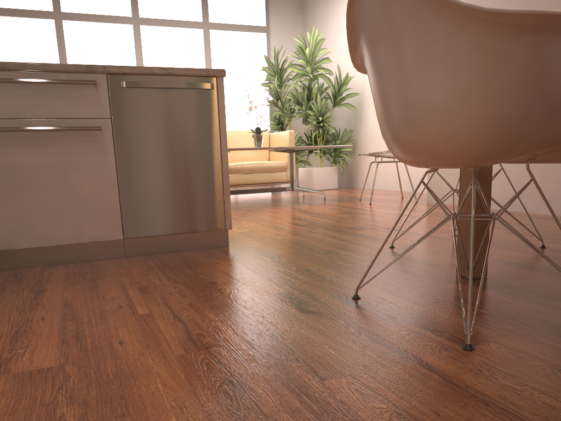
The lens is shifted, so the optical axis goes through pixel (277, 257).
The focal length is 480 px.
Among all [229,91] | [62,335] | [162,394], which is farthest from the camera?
[229,91]

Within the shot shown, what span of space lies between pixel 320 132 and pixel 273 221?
3197mm

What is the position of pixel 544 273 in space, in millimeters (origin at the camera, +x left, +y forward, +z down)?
(-986, 1784, 58)

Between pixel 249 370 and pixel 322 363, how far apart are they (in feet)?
0.54

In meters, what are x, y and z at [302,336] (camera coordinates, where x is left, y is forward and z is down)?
(-0.06, 1.24, 0.20)

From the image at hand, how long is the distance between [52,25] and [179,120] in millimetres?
5421

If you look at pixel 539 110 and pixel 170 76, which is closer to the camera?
pixel 539 110

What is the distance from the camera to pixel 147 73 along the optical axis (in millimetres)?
2276

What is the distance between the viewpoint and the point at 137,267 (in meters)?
2.16

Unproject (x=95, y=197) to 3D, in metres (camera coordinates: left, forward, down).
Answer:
(0.86, 2.29, -0.28)

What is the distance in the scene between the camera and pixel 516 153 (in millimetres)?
1171

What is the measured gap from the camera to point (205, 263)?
2.17m

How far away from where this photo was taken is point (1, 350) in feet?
4.03

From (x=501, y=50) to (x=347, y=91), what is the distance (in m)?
6.15

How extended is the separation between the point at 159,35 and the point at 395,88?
6.76m

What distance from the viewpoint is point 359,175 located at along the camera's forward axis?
6.79 m

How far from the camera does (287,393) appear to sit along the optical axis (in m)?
0.94

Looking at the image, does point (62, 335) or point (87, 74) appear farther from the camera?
point (87, 74)

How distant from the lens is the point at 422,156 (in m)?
1.24

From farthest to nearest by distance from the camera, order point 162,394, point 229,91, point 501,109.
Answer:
point 229,91
point 501,109
point 162,394

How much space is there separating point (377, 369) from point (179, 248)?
5.43ft

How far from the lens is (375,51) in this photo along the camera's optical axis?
1238 millimetres
